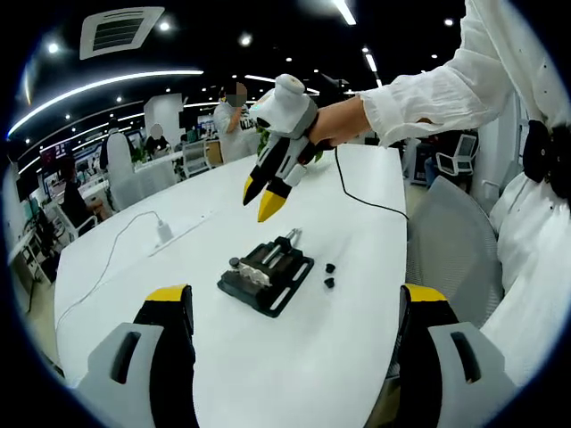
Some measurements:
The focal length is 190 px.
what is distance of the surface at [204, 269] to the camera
~0.363 m

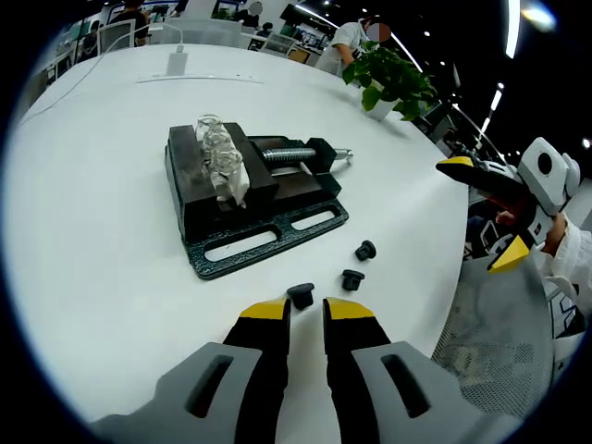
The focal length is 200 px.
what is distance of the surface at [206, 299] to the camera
~0.102 m

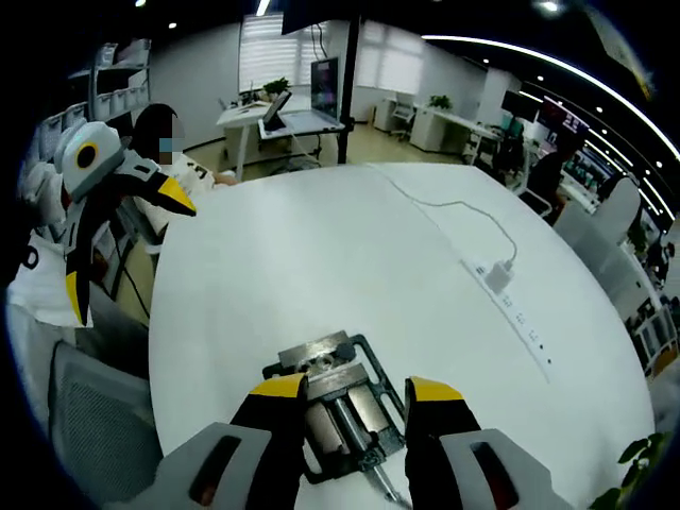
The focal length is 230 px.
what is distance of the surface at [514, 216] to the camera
~0.596 m

